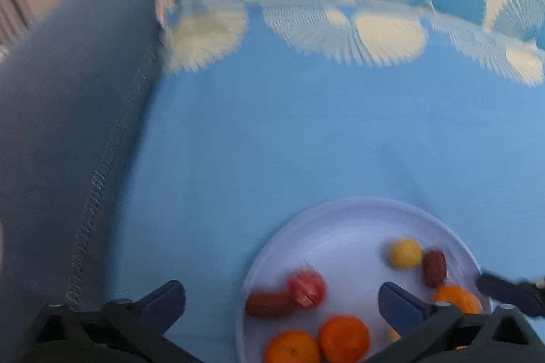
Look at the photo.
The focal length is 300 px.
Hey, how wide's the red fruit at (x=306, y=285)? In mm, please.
26

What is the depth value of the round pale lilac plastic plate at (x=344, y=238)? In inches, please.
9

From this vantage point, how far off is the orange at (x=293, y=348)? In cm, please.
18

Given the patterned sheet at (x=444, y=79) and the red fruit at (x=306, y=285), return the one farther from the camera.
patterned sheet

